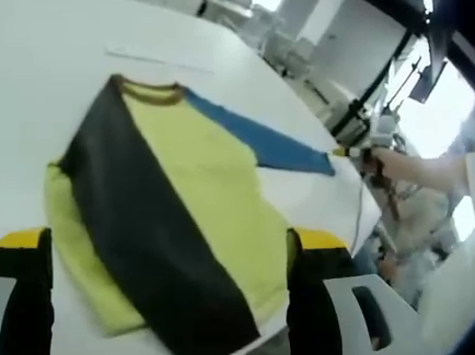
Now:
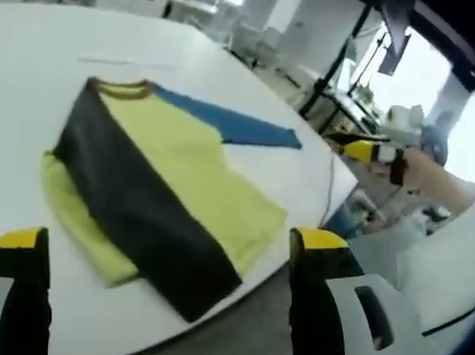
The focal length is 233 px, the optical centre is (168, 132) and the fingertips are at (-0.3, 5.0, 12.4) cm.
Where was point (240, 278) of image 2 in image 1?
[258, 329]
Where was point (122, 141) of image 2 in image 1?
[142, 154]
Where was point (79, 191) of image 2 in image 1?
[83, 218]
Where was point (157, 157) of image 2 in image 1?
[180, 177]
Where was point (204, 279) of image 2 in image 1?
[217, 325]
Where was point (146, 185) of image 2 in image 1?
[163, 210]
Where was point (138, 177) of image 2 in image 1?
[155, 200]
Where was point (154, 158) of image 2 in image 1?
[177, 178]
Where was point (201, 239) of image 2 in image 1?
[219, 280]
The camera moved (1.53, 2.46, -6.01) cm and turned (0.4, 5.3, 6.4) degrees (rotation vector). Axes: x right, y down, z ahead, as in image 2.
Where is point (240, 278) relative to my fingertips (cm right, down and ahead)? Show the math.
In image 1: (258, 329)
Lens distortion: too large to triangulate
Estimated depth ≈ 23.6 cm
Right of the camera ≈ 8.9 cm
Down from the camera ≈ 18.0 cm
From the fingertips = (right, down, depth) - fingertips = (8.9, 18.0, 23.6) - (-0.3, 5.0, 12.4) = (9.2, 13.0, 11.2) cm
Between the fingers? no
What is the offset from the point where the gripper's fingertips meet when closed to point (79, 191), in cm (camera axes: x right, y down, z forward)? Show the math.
In image 1: (83, 218)
Lens distortion: too large to triangulate
Estimated depth ≈ 25.7 cm
Right of the camera ≈ -10.7 cm
Down from the camera ≈ 7.1 cm
From the fingertips = (right, down, depth) - fingertips = (-10.7, 7.1, 25.7) - (-0.3, 5.0, 12.4) = (-10.4, 2.1, 13.3) cm
Between the fingers? no
